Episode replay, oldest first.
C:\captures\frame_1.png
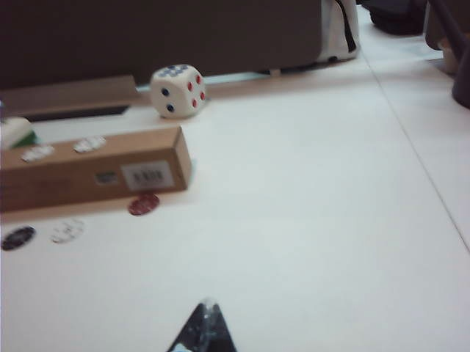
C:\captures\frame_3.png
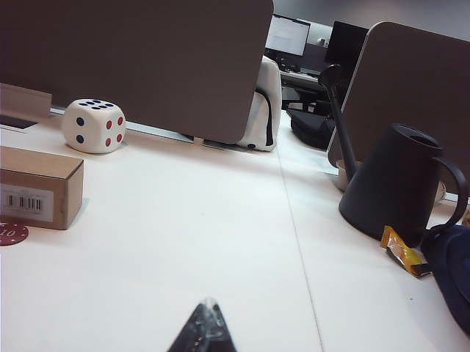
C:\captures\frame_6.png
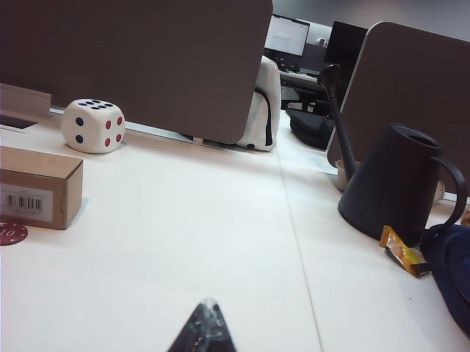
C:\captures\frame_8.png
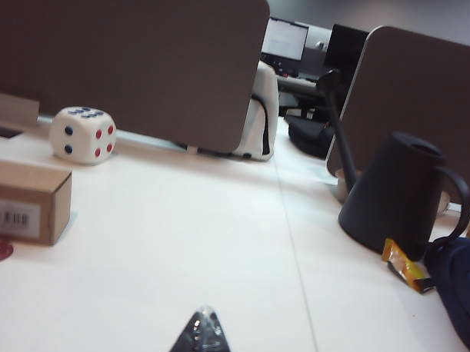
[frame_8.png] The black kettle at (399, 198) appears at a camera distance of 53 centimeters.
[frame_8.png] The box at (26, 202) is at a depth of 37 centimeters.
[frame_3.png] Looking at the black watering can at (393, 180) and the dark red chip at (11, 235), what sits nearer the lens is the dark red chip.
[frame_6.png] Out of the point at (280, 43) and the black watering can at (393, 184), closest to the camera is the black watering can at (393, 184).
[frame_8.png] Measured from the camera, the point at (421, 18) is 407 centimeters away.
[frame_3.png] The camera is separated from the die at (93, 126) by 58 centimeters.
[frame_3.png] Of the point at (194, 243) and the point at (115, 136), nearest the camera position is the point at (194, 243).
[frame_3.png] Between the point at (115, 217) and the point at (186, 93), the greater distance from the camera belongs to the point at (186, 93).
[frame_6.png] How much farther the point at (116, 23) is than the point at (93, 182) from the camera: 16 centimeters.
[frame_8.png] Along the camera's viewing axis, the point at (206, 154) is 81 centimeters out.
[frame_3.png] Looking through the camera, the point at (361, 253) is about 50 centimeters away.
